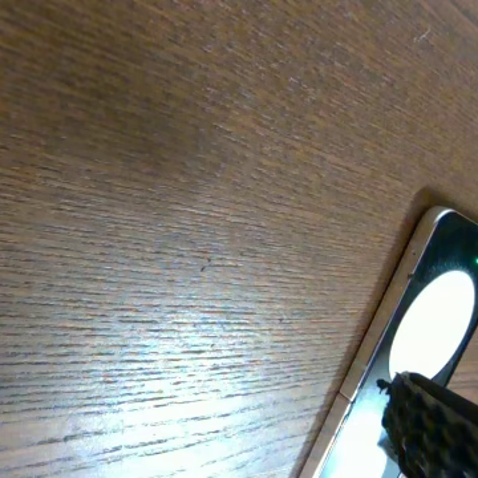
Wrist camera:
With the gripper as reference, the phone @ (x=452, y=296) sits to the right.
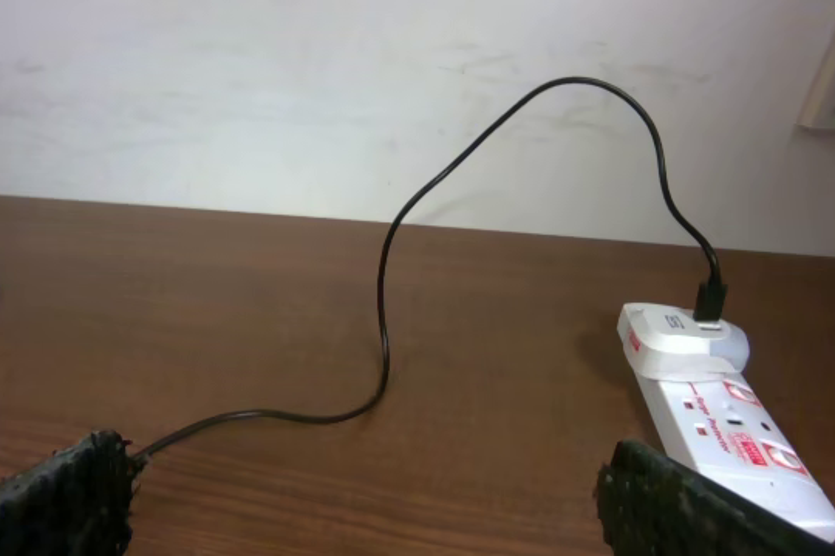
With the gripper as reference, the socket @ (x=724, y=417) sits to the right.
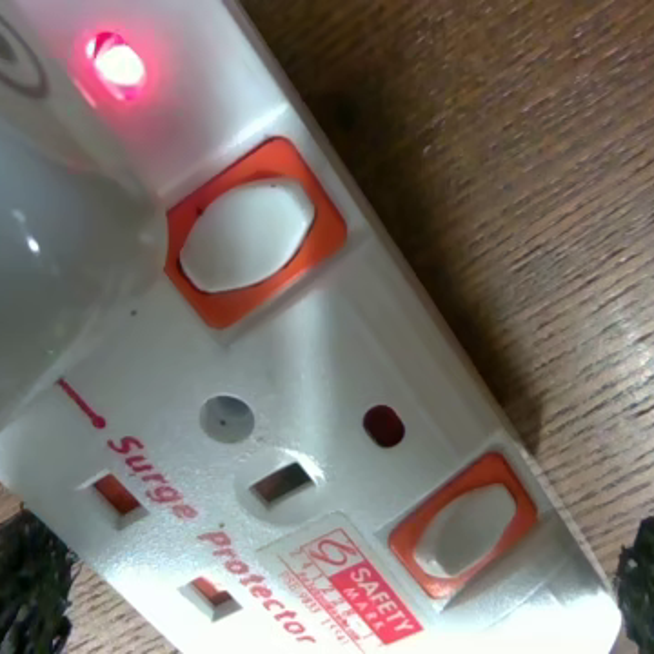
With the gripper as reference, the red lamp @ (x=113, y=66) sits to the left.
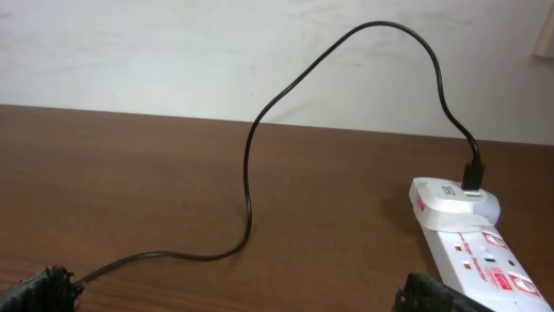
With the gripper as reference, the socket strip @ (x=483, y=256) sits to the right.
